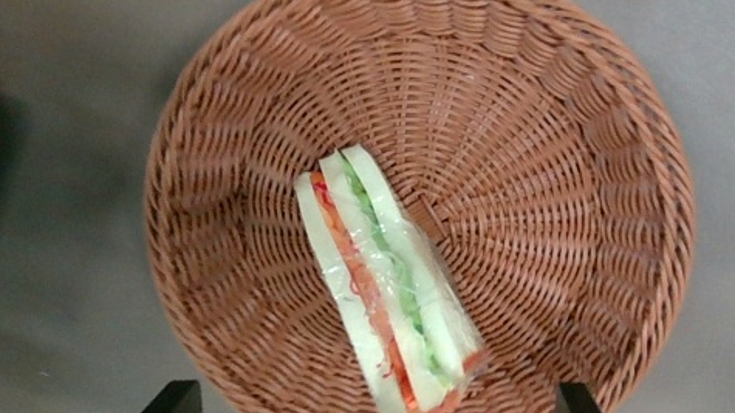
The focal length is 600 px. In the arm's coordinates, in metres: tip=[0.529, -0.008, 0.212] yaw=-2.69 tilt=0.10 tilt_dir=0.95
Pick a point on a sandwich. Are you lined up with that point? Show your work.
Sandwich: at (389, 282)
Spot straight below the gripper: (430, 233)
Gap right in the picture ≈ -0.017 m
Gap up in the picture ≈ -0.015 m
Picture right, in the arm's axes = (cos(yaw), sin(yaw)) = (cos(-2.69), sin(-2.69)) = (-0.900, -0.436)
Picture up, in the arm's axes = (-sin(yaw), cos(yaw)) = (0.436, -0.900)
Move = gap right × picture right + gap up × picture up = -0.017 × (-0.900, -0.436) + (-0.015) × (0.436, -0.900) = (0.009, 0.021) m
New position = tip + move = (0.529, -0.008) + (0.009, 0.021) = (0.538, 0.013) m
Length of the move = √(0.009² + 0.021²) = 0.023 m
Lined up (within 0.02 m)? 0.023 ≥ 0.02, so no
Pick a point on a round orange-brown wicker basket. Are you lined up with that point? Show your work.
Round orange-brown wicker basket: at (579, 129)
Spot straight below the gripper: (430, 233)
Gap right in the picture ≈ 0.082 m
Gap up in the picture ≈ 0.050 m
Picture right, in the arm's axes = (cos(yaw), sin(yaw)) = (cos(-2.69), sin(-2.69)) = (-0.900, -0.436)
Picture up, in the arm's axes = (-sin(yaw), cos(yaw)) = (0.436, -0.900)
Move = gap right × picture right + gap up × picture up = 0.082 × (-0.900, -0.436) + 0.050 × (0.436, -0.900) = (-0.052, -0.081) m
New position = tip + move = (0.529, -0.008) + (-0.052, -0.081) = (0.477, -0.089) m
Length of the move = √((-0.052)² + (-0.081)²) = 0.096 m
Lined up (within 0.02 m)? 0.096 ≥ 0.02, so no
